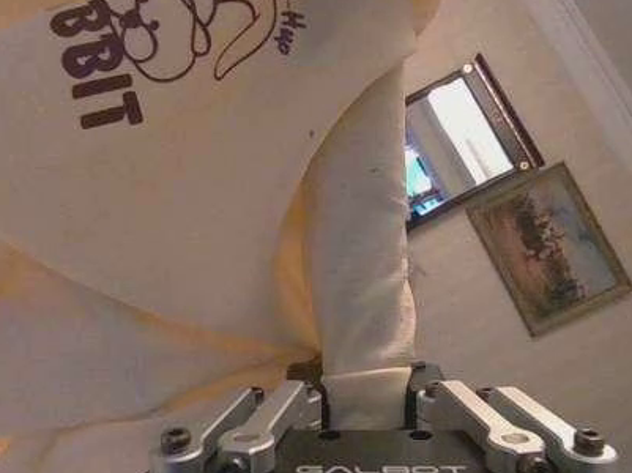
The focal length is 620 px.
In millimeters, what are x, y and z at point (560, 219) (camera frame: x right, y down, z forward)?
(1396, -96, 3488)

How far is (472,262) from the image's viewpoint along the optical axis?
3.551m

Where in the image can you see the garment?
(226, 167)

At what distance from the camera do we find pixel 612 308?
3411 mm

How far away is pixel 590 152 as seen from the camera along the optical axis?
3.508 m

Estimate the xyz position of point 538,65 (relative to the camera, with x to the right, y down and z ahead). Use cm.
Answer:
(131.3, -101.2, 360.1)

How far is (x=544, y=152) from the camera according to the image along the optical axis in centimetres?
354.8

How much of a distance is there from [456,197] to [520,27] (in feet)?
3.627

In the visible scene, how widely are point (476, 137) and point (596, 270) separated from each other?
1.011m

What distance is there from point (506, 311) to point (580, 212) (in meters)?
0.707

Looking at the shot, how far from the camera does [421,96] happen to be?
363.9 cm

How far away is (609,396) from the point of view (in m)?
3.372

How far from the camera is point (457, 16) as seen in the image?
12.153 feet

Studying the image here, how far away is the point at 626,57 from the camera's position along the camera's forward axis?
3.309 metres

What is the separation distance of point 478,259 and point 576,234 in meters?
0.566
